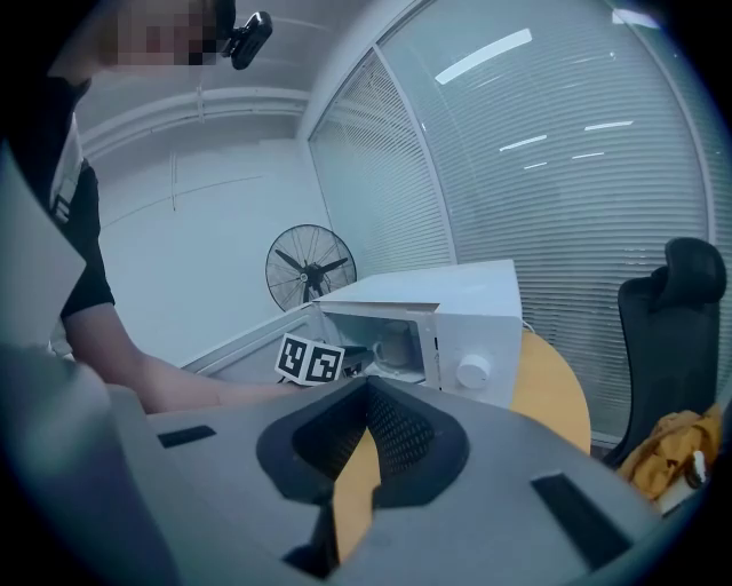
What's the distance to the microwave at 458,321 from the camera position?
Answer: 179 millimeters
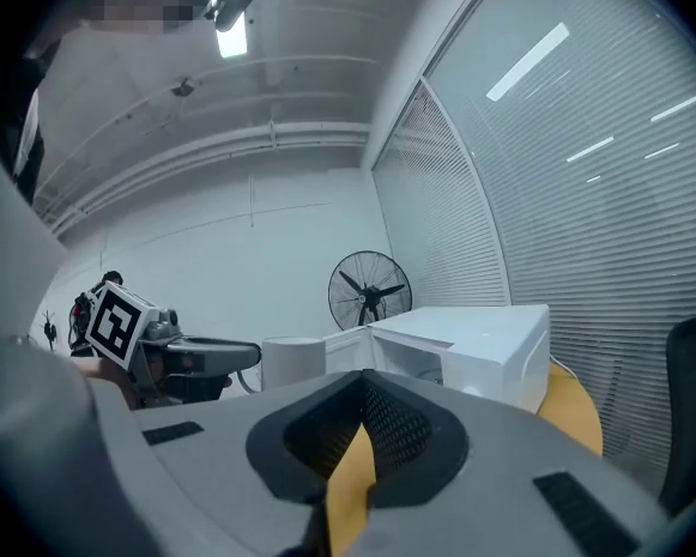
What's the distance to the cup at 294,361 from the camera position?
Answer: 187 millimeters
